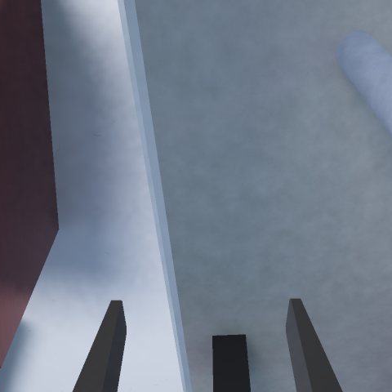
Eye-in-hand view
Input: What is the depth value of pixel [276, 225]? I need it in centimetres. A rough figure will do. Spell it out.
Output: One hundred thirty-two centimetres.
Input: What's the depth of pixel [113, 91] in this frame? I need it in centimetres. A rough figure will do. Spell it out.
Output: Nineteen centimetres.
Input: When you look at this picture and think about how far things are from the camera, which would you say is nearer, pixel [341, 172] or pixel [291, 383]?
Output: Pixel [341, 172].
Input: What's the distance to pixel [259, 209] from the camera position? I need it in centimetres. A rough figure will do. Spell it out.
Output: One hundred twenty-nine centimetres.
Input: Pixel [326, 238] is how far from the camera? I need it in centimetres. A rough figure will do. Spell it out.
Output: One hundred thirty-five centimetres.
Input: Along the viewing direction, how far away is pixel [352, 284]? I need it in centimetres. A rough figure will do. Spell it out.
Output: One hundred forty-seven centimetres.
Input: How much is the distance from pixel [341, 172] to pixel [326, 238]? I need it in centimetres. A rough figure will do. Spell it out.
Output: Twenty-four centimetres.
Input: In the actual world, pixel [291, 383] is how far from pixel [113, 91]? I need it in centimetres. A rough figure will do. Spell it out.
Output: One hundred eighty-seven centimetres.
